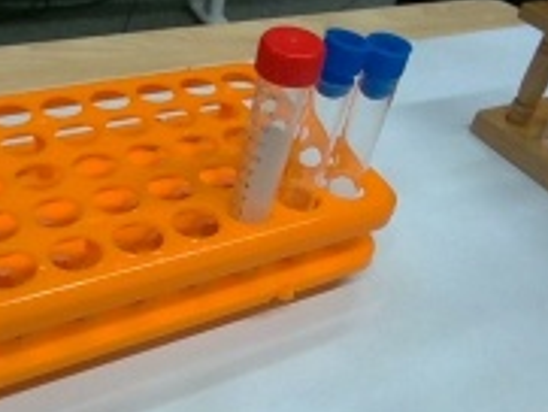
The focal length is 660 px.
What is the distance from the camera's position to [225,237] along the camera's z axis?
23.6cm

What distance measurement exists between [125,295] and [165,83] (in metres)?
0.13

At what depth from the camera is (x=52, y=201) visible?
236 mm

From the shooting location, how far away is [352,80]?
0.22 meters

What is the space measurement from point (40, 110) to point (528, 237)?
24.9cm

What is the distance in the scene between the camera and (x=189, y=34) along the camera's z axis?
20.23 inches

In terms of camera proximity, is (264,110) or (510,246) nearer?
(264,110)

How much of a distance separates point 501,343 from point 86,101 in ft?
0.68

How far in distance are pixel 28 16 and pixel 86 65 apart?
4.906 feet

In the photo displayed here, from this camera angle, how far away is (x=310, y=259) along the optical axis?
0.27 m

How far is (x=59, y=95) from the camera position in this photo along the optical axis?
0.941ft

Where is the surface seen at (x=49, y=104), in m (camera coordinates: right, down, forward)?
(-0.100, -0.045, 0.284)

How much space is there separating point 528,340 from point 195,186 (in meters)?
0.16

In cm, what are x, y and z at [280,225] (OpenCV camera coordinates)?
(0.2, 0.7, 24.6)

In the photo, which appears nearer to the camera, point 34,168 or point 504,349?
point 34,168

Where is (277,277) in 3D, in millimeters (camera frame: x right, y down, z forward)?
(1, 28, 262)

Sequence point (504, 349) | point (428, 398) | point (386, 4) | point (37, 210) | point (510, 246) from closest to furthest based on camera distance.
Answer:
point (37, 210) < point (428, 398) < point (504, 349) < point (510, 246) < point (386, 4)

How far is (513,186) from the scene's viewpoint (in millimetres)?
383

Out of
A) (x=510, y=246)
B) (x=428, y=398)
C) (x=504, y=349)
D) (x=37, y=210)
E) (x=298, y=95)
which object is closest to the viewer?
(x=298, y=95)

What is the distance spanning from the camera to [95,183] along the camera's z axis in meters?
0.25

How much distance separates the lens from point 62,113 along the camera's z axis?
11.45 inches

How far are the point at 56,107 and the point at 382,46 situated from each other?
0.15 metres

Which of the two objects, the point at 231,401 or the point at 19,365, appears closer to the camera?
the point at 19,365
